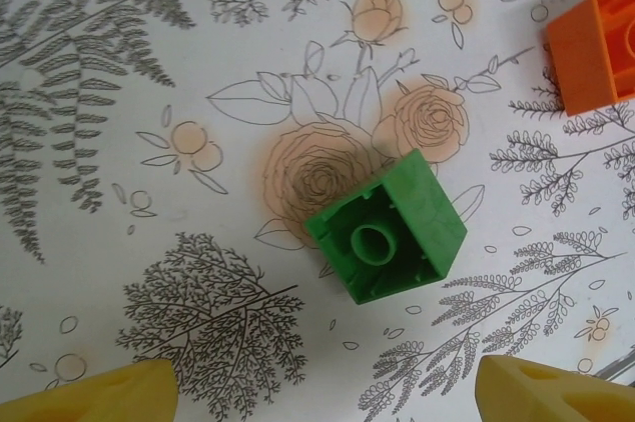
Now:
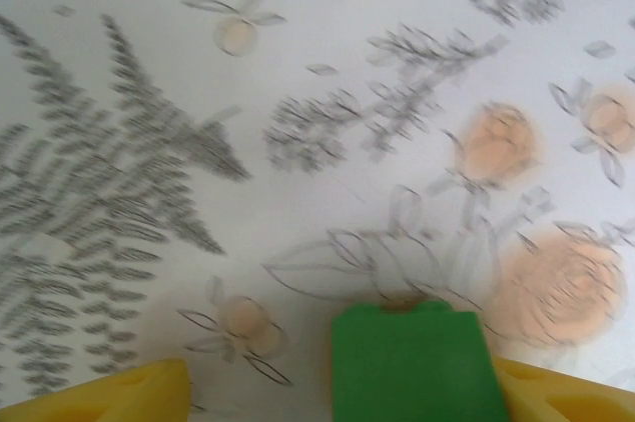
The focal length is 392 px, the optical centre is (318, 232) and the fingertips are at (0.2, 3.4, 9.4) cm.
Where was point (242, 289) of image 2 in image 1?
[189, 115]
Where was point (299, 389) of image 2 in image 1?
[233, 197]
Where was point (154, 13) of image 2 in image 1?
out of view
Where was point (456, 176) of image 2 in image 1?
[350, 35]
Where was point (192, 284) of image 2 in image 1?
[148, 110]
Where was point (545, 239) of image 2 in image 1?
[413, 85]
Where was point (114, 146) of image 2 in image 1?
out of view
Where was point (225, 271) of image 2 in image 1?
[175, 100]
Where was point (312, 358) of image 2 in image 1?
[243, 171]
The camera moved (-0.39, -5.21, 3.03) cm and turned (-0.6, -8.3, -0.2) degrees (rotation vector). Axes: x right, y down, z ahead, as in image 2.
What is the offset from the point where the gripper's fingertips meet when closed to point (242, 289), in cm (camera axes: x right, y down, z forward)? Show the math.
Same point in image 1: (189, 115)
Lens distortion: small
With the camera's turn undone = (189, 115) rotated by (0.6, 8.3, 0.2) degrees = (250, 114)
Parallax in y = 114 − 289 = -175 px
Pixels from centre = 114 − 232 = -118 px
Depth = (focal length × move down − pixels from centre × move ahead) / parallax = (392 × (-5.21) − (-118) × 3.03) / (-175) = (-2042.32 − (-357.54)) / (-175) = -1684.78 / (-175) = 9.6 cm
Right of the camera = (x − centre x) × depth / focal length = (242 − 318) × 9.6 / 392 = -1.9 cm
Down from the camera = (y − centre y) × depth / focal length = (289 − 232) × 9.6 / 392 = 1.4 cm
From the fingertips = (right, down, depth) − fingertips = (-1.9, 1.4, 9.6) − (0.2, 3.4, 9.4) = (-2.1, -2.0, 0.2) cm
Would the fingertips close on that exact spot? maybe
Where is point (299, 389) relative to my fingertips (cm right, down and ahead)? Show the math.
Same point in image 1: (233, 197)
Lens distortion: small
With the camera's turn undone = (233, 197) rotated by (0.6, 8.3, 0.2) degrees = (291, 193)
Parallax in y = 193 − 389 = -196 px
Pixels from centre = 193 − 232 = -39 px
Depth = (focal length × move down − pixels from centre × move ahead) / parallax = (392 × (-5.21) − (-39) × 3.03) / (-196) = (-2042.32 − (-118.17)) / (-196) = -1924.15 / (-196) = 9.8 cm
Right of the camera = (x − centre x) × depth / focal length = (299 − 318) × 9.8 / 392 = -0.5 cm
Down from the camera = (y − centre y) × depth / focal length = (389 − 232) × 9.8 / 392 = 3.9 cm
From the fingertips = (right, down, depth) − fingertips = (-0.5, 3.9, 9.8) − (0.2, 3.4, 9.4) = (-0.7, 0.5, 0.4) cm
Would the fingertips close on that exact spot? yes
